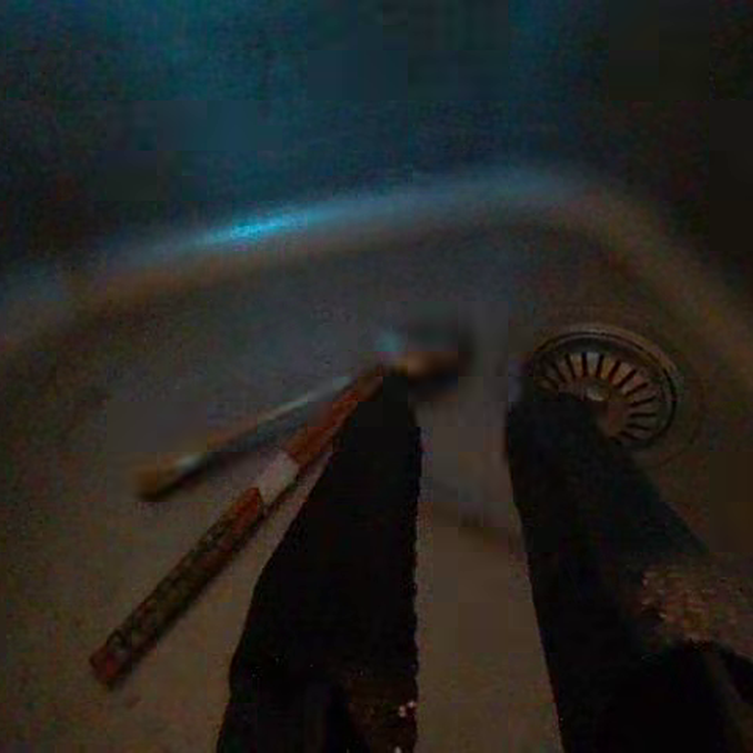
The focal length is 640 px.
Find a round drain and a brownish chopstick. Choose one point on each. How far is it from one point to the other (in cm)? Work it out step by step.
Round drain: at (606, 385), depth ≈ 35.2 cm
Brownish chopstick: at (196, 567), depth ≈ 28.3 cm
Gap across the image ≈ 21.8 cm
Depth gap = 35.2 - 28.3 = 6.9 cm
Straight-line distance = √(gap across the image² + depth gap²) = √(21.8² + 6.9²) = 22.9 cm
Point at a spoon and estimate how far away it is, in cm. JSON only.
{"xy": [243, 438], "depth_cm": 32.2}
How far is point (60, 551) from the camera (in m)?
0.287
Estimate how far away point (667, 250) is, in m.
0.384
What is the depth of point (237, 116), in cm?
33.6
